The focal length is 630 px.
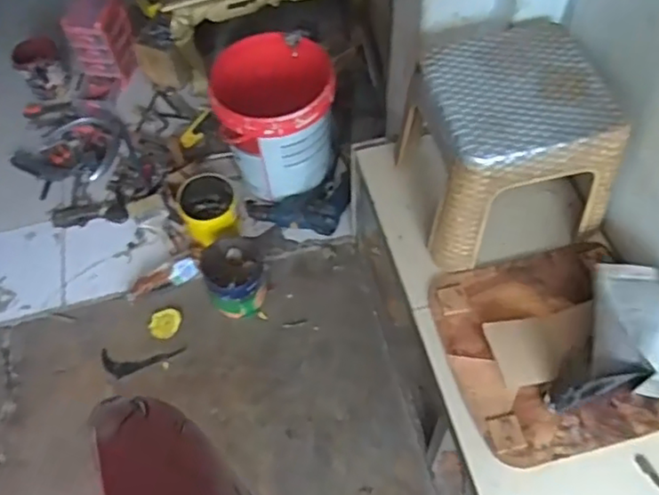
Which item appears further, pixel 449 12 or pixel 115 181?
pixel 115 181

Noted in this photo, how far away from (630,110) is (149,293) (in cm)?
115.6

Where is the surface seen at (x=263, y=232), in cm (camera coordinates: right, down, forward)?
(-17.9, -4.4, 168.0)

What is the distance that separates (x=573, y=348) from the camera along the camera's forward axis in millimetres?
1074

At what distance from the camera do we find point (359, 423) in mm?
1491

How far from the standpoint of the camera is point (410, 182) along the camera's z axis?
1290 millimetres

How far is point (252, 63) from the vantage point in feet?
4.864

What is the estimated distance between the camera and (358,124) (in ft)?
6.247

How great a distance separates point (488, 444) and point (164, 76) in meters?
1.470

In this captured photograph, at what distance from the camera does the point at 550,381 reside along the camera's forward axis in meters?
1.041

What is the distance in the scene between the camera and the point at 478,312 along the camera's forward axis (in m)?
1.120

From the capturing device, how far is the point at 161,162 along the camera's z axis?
1848 millimetres

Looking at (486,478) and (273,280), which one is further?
(273,280)

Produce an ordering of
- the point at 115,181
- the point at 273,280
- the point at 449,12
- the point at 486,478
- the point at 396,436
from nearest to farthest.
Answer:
the point at 486,478
the point at 449,12
the point at 396,436
the point at 273,280
the point at 115,181

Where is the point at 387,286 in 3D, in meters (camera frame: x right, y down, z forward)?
(0.142, 0.092, 1.598)

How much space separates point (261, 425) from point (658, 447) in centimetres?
79.3

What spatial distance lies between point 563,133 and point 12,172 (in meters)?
1.592

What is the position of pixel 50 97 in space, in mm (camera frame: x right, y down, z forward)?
(-905, -488, 1976)

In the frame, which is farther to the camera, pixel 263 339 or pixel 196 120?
pixel 196 120

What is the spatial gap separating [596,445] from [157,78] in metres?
1.572

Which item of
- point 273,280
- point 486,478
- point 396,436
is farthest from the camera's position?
point 273,280

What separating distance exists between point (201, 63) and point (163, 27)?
167mm

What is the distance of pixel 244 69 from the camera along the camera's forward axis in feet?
4.810
